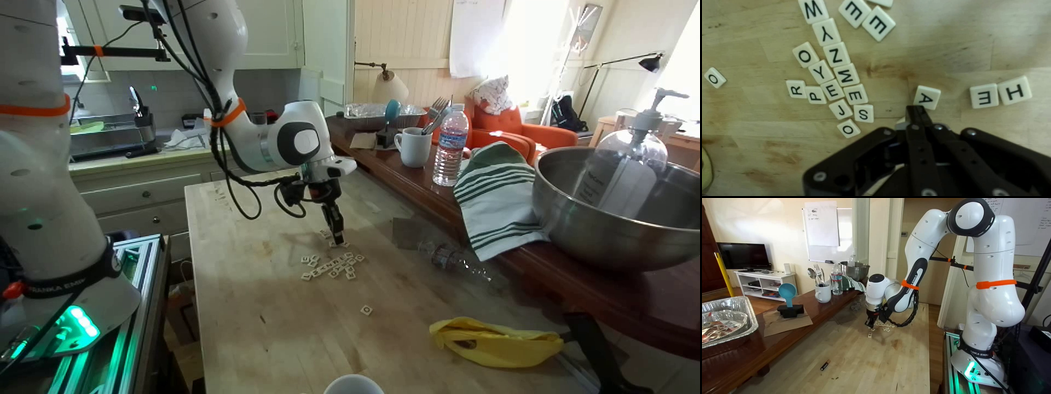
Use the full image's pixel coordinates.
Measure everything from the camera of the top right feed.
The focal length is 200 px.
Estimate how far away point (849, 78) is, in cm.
17.4
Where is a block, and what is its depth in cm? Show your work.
Pixel: (927, 97)
Edges: (914, 94), (938, 100)
Apparent size = sqrt((938 - 914)^2 + (100 - 94)^2) = 25 px
True size: about 2.0 cm
Depth = focal length * true size / apparent size = 200 * 2.0 / 25 = 16.0 cm
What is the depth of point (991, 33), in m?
0.14
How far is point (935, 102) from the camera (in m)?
0.17
